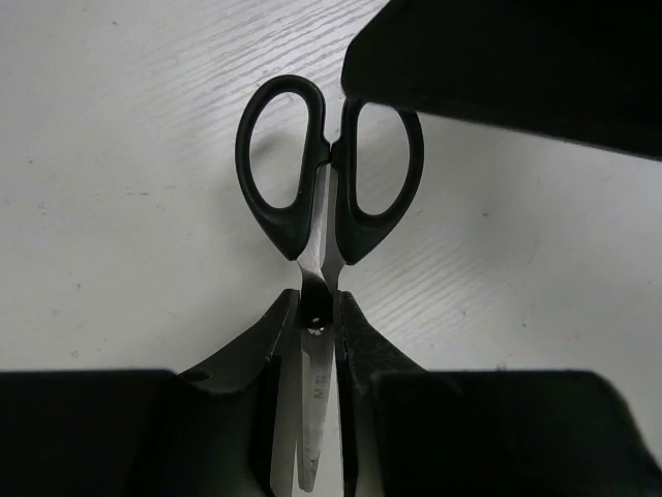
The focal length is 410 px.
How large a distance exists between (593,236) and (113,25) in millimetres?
244

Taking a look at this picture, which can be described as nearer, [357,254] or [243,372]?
[243,372]

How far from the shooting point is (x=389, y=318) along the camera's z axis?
0.196 metres

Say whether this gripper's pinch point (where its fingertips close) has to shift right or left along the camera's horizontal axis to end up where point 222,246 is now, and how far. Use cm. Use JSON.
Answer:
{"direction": "left", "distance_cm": 4.3}

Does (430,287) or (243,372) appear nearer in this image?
(243,372)

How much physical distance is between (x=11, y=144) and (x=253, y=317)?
0.387ft

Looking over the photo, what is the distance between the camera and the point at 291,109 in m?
0.175

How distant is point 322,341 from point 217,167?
86mm

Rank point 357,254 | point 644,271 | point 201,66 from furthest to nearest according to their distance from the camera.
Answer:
point 644,271, point 201,66, point 357,254

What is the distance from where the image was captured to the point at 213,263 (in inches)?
6.98

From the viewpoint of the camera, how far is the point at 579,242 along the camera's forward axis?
0.210 metres

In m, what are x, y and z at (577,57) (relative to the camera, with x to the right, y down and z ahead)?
(0.040, -0.032, 0.066)

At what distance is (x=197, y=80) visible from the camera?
166 mm

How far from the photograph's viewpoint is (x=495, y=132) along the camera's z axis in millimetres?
194

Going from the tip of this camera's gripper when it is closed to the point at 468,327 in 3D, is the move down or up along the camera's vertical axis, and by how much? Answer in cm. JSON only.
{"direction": "down", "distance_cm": 2.1}

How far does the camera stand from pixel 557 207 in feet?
0.674

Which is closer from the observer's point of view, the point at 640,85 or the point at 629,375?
the point at 640,85

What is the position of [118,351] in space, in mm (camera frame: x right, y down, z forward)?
(-94, 42, 174)

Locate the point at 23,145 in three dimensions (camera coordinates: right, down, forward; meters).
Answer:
(-0.122, -0.043, 0.158)

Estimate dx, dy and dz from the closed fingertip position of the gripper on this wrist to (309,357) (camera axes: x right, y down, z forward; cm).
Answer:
(-0.3, 2.2, 0.1)

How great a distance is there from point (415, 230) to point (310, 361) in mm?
81

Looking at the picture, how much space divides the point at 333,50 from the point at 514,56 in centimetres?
12.1

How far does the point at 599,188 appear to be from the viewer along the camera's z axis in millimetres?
209

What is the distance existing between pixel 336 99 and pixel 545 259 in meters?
0.133

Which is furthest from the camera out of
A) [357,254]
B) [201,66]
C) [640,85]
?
[201,66]

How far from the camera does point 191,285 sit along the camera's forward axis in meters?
0.177

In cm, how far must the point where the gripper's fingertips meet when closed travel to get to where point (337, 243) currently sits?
2.3
